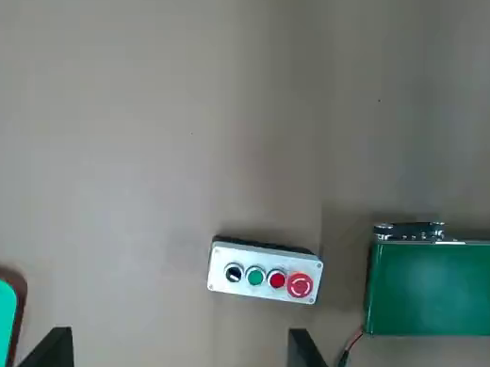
Is the breadth of the red button at column 300, row 285 smaller than 63 mm? Write 1 for yes and 0 for no.
Answer:
1
Where along the depth axis is the red button at column 300, row 285, counting from the camera? In millimeters, please. Reply in plain English.
Answer:
Its depth is about 543 mm.
